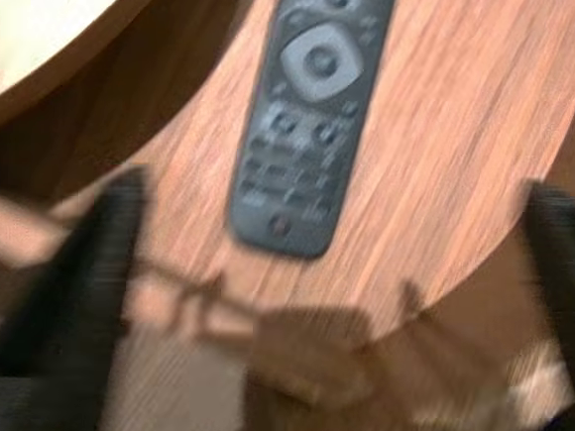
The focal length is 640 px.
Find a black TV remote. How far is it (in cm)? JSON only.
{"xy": [312, 91], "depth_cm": 28.0}
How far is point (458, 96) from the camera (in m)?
0.29
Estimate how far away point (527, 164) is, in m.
0.29
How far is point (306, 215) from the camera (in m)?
0.28
